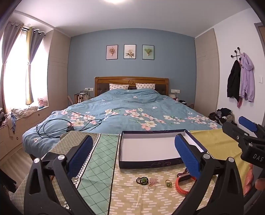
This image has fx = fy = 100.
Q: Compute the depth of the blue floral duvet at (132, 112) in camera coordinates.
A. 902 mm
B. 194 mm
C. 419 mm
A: A
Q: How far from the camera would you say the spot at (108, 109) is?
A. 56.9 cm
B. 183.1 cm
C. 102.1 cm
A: C
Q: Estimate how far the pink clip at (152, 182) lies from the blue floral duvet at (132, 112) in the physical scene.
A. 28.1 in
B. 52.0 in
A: A
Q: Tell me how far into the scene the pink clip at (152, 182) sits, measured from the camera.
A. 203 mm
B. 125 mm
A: A
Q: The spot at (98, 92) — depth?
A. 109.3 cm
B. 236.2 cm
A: B
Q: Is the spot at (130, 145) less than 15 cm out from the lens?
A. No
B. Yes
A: A
